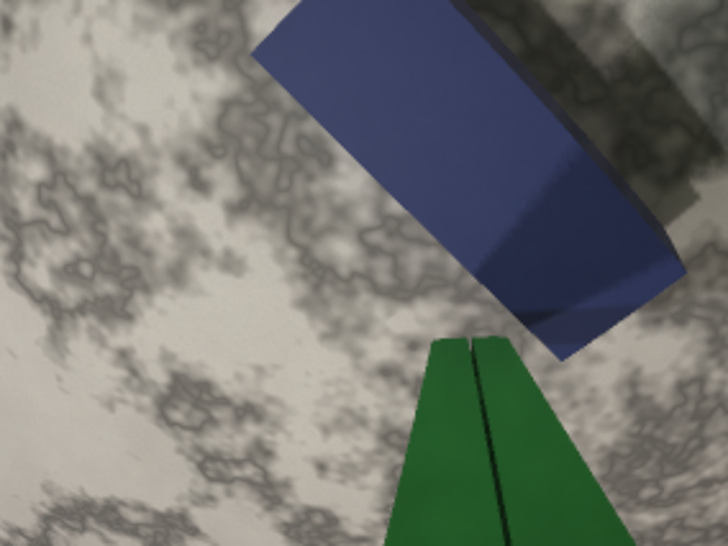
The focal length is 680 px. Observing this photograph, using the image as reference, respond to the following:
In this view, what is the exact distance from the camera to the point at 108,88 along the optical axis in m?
0.133

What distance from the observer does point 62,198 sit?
0.490 feet

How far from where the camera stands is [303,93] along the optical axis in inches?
4.24

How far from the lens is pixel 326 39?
10.2 cm

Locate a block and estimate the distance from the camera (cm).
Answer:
(470, 144), 10.7 cm

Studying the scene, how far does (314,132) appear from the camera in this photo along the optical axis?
0.428 feet

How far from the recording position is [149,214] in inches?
5.78

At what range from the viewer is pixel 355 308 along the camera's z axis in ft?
0.491

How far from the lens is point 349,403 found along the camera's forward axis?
0.164 meters

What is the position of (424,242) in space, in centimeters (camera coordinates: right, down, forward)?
(1.2, -0.6, 13.8)
